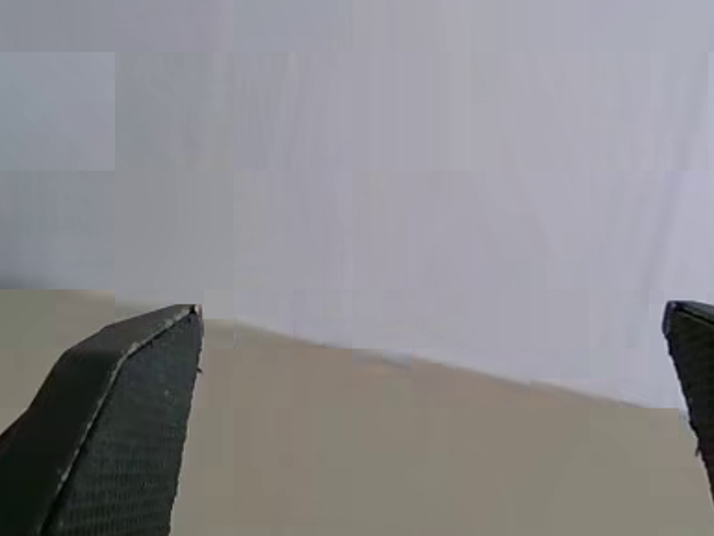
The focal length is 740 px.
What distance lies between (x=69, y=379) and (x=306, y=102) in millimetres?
565

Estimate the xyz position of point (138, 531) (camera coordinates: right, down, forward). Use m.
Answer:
(-0.023, 0.028, 0.078)

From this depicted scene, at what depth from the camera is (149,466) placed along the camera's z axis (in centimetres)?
8.2

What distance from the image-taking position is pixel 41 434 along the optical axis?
0.066 metres

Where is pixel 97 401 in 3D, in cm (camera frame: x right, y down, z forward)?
(-2.5, 1.3, 7.0)

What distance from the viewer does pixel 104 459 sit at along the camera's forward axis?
69mm

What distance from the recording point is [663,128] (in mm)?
595

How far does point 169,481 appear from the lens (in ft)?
0.296

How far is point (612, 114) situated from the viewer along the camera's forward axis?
596 mm

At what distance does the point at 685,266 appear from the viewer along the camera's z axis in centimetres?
62.2

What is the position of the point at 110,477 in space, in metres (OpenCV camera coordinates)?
(-0.024, 0.020, 0.070)

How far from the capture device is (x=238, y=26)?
0.607 metres

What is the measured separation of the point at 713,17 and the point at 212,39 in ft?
1.326

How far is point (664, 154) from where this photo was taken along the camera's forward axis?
0.600 meters
